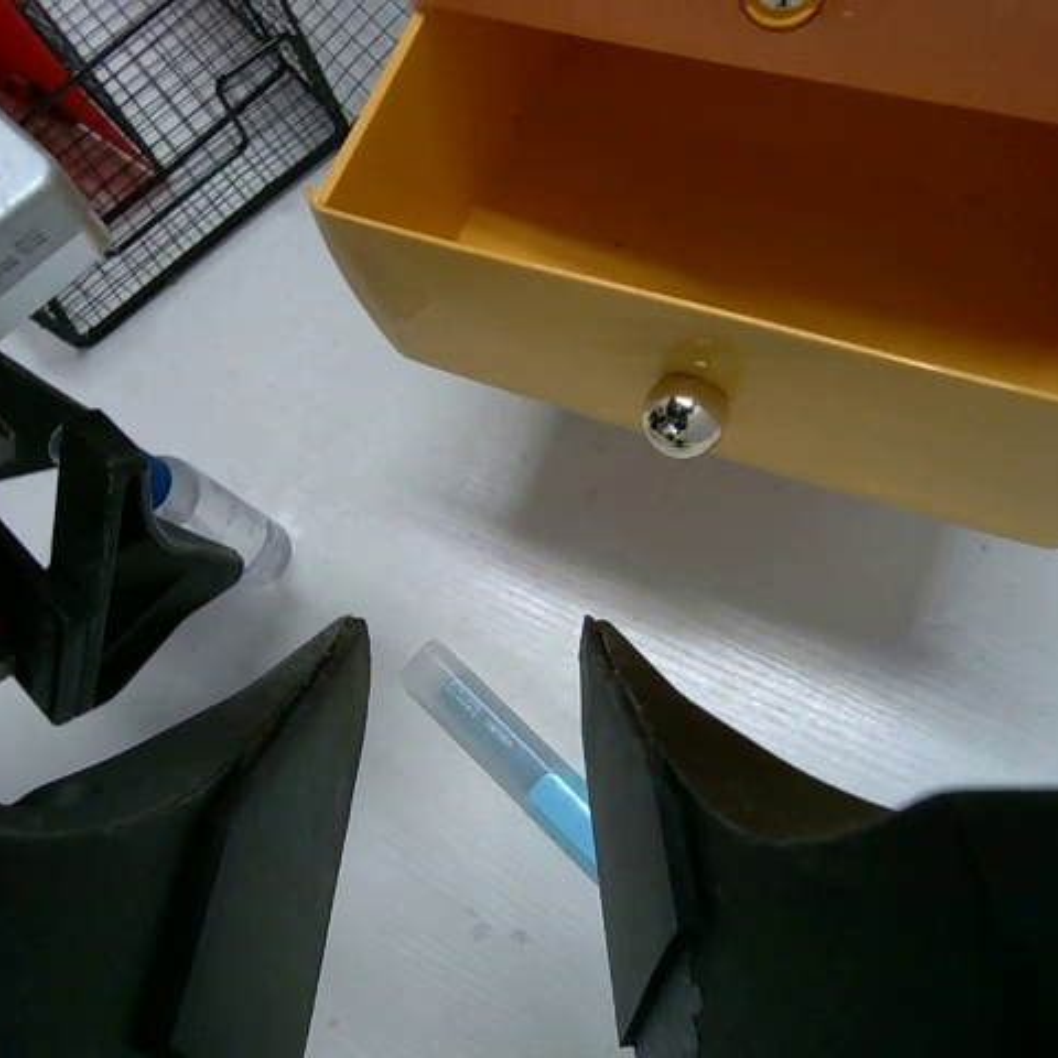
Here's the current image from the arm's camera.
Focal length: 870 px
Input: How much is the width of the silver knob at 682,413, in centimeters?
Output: 2.2cm.
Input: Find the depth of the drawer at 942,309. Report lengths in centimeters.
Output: 26.4cm.
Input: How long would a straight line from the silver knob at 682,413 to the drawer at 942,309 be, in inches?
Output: 4.1in.
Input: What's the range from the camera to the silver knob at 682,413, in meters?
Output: 0.225m.
